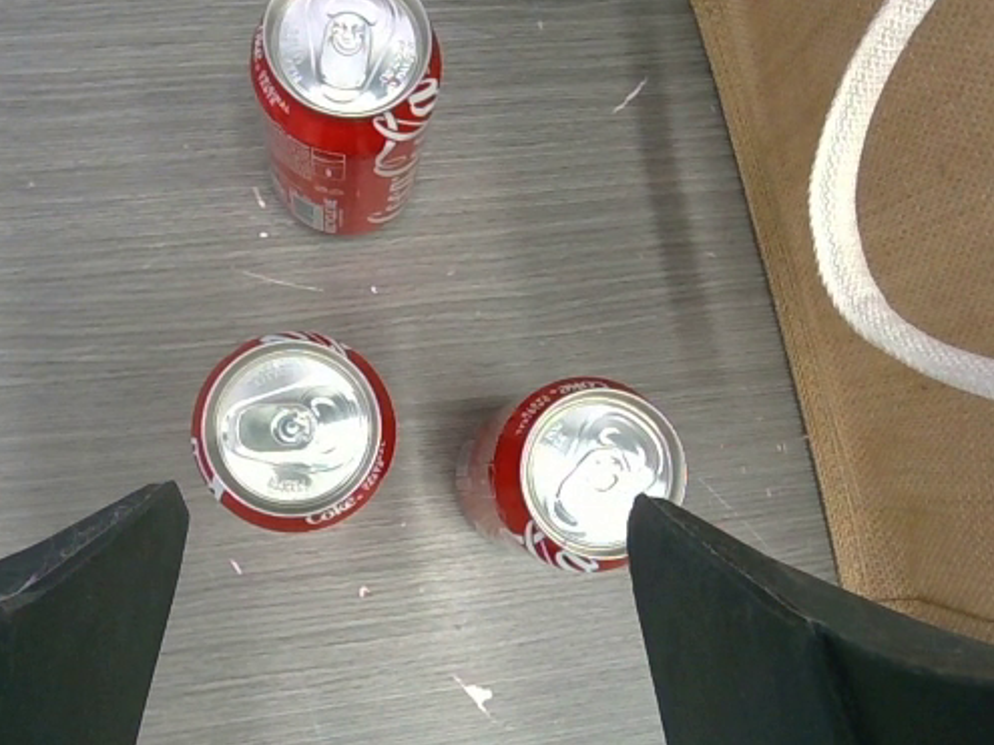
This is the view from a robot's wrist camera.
Do you need to move left to be aligned with the red can at (346, 59)? (Y/N) Y
What is the depth gap between the gripper fingertips and the red can at (346, 59), along the approach direction only? 16.4 centimeters
